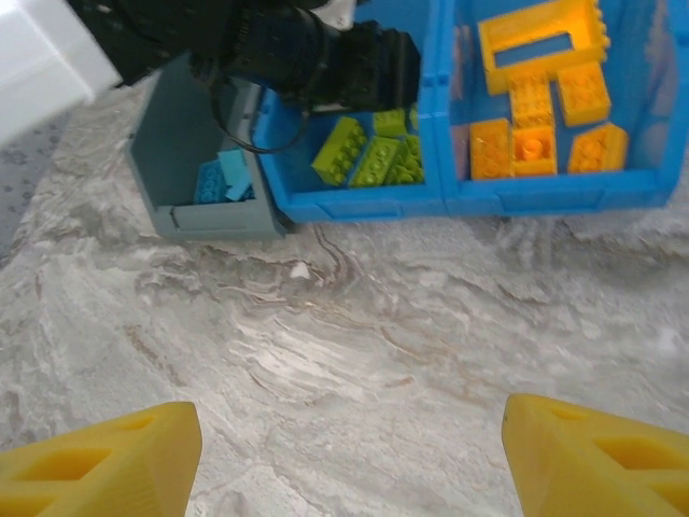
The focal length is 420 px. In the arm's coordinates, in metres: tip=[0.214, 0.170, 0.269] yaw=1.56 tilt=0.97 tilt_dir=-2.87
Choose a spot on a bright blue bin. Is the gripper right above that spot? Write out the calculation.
Bright blue bin: pixel (647, 65)
Spot straight below the gripper: (487, 453)
Offset right in the picture ≈ 0.159 m
Offset up in the picture ≈ 0.242 m
Picture right, in the arm's axes = (cos(yaw), sin(yaw)) = (cos(1.56), sin(1.56)) = (0.011, 1.000)
Picture up, in the arm's axes = (-sin(yaw), cos(yaw)) = (-1.000, 0.011)
Move = offset right × picture right + offset up × picture up = 0.159 × (0.011, 1.000) + 0.242 × (-1.000, 0.011) = (-0.240, 0.162) m
Target = tip + move = (0.214, 0.170) + (-0.240, 0.162) = (-0.026, 0.332) m
Distance to move = √((-0.240)² + 0.162²) = 0.290 m
Lined up (within 0.02 m)? 0.290 ≥ 0.02, so no
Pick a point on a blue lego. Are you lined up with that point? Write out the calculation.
Blue lego: pixel (211, 185)
Spot straight below the gripper: (487, 453)
Offset right in the picture ≈ -0.255 m
Offset up in the picture ≈ 0.289 m
Picture right, in the arm's axes = (cos(yaw), sin(yaw)) = (cos(1.56), sin(1.56)) = (0.011, 1.000)
Picture up, in the arm's axes = (-sin(yaw), cos(yaw)) = (-1.000, 0.011)
Move = offset right × picture right + offset up × picture up = -0.255 × (0.011, 1.000) + 0.289 × (-1.000, 0.011) = (-0.292, -0.252) m
Target = tip + move = (0.214, 0.170) + (-0.292, -0.252) = (-0.078, -0.082) m
Distance to move = √((-0.292)² + (-0.252)²) = 0.386 m
Lined up (within 0.02 m)? 0.386 ≥ 0.02, so no
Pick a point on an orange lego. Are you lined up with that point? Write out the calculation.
Orange lego: pixel (585, 99)
Spot straight below the gripper: (487, 453)
Offset right in the picture ≈ 0.129 m
Offset up in the picture ≈ 0.266 m
Picture right, in the arm's axes = (cos(yaw), sin(yaw)) = (cos(1.56), sin(1.56)) = (0.011, 1.000)
Picture up, in the arm's axes = (-sin(yaw), cos(yaw)) = (-1.000, 0.011)
Move = offset right × picture right + offset up × picture up = 0.129 × (0.011, 1.000) + 0.266 × (-1.000, 0.011) = (-0.265, 0.132) m
Target = tip + move = (0.214, 0.170) + (-0.265, 0.132) = (-0.051, 0.302) m
Distance to move = √((-0.265)² + 0.132²) = 0.296 m
Lined up (within 0.02 m)? 0.296 ≥ 0.02, so no
